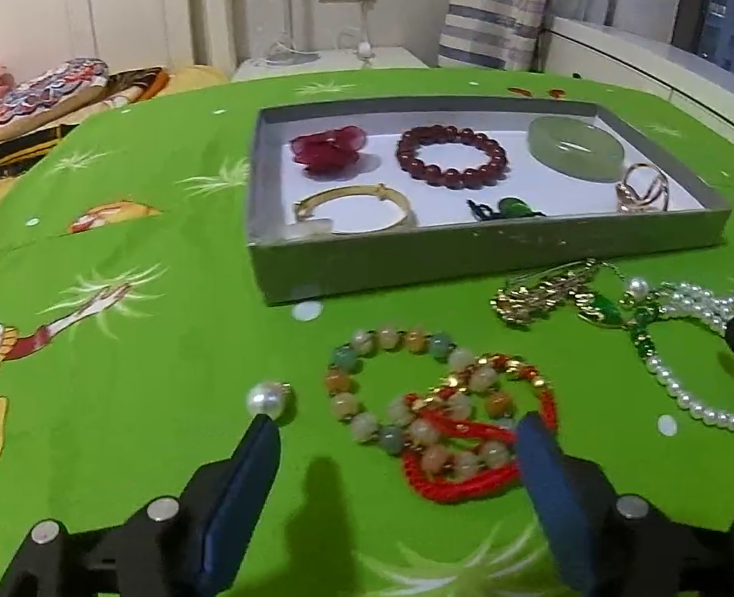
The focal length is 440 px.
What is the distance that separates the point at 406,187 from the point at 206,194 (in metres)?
0.128

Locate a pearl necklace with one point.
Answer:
(720, 370)

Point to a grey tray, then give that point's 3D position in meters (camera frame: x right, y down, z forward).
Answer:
[471,253], at (0.047, -0.020, 0.192)

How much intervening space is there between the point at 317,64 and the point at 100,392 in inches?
44.31

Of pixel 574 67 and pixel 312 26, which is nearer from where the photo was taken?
pixel 574 67

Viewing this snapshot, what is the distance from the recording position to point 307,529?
123mm

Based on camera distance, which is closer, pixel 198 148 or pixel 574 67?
pixel 198 148

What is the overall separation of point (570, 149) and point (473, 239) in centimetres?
14.7

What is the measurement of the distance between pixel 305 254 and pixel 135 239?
0.127 meters

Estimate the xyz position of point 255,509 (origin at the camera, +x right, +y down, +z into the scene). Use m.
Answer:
(-0.026, 0.048, 0.091)

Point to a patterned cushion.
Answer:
[43,92]

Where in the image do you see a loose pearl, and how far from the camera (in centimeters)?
(267, 400), 14.8 centimeters

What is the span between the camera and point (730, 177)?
31.7cm

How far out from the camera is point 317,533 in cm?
12.2

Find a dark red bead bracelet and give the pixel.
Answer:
(452, 152)

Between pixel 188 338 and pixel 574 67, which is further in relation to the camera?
pixel 574 67

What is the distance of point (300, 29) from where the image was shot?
3.784ft

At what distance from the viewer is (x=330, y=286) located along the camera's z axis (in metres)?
0.190

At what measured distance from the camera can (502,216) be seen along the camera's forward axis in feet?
0.754

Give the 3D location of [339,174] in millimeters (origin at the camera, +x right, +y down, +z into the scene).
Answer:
(-18, -78, 270)

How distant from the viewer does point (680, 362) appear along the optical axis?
16.3 cm

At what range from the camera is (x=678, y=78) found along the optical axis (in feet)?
1.528

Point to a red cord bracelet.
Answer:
(436, 413)
